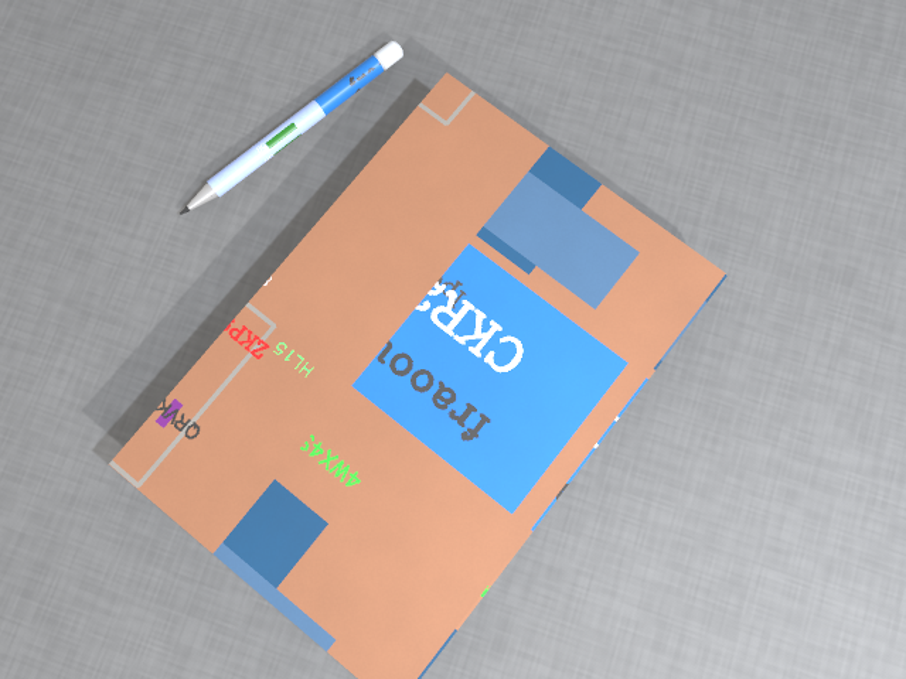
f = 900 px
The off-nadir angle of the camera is 12°.
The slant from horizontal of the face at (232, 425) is 0°.
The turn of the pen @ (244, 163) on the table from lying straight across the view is 40°.
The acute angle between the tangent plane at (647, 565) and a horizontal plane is 0°.
